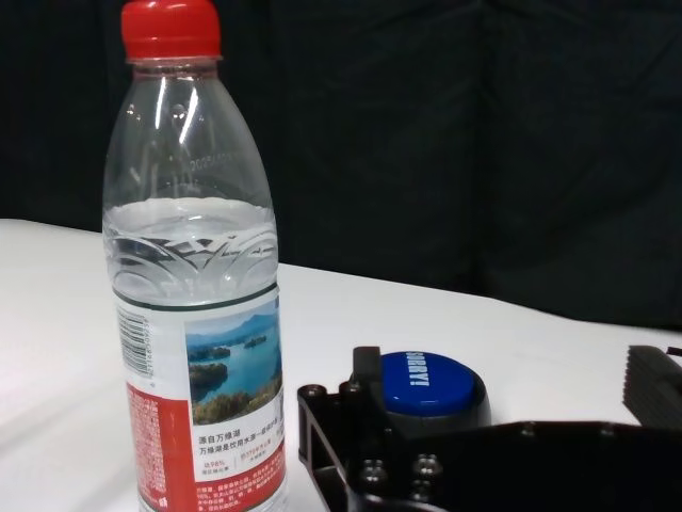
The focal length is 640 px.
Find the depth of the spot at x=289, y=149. 614 mm
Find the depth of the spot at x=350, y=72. 563 mm
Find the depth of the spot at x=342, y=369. 452 mm
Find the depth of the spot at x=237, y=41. 593 mm
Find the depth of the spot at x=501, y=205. 562 mm
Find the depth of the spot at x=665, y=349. 491 mm
